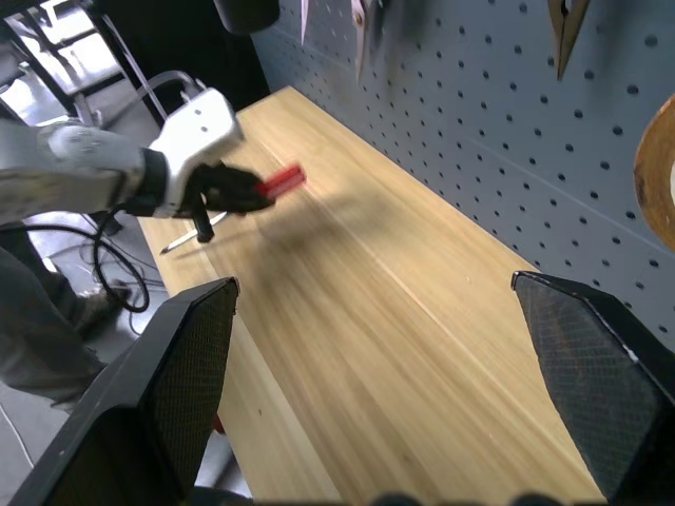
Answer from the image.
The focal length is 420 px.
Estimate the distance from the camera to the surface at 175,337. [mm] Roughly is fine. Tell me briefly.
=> 73 millimetres from the camera.
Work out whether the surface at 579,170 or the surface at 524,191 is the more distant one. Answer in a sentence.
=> The surface at 524,191 is more distant.
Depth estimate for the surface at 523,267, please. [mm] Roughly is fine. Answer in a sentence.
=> The camera is 348 millimetres from the surface at 523,267.
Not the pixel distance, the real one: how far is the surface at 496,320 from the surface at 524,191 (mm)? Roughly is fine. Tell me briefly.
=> Just about 103 millimetres.
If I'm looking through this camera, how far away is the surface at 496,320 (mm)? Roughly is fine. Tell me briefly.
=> Depth: 329 millimetres.
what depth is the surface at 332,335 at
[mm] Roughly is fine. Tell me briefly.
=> Approximately 350 millimetres.
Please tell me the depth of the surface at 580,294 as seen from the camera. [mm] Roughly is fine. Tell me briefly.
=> Looks like 80 millimetres.
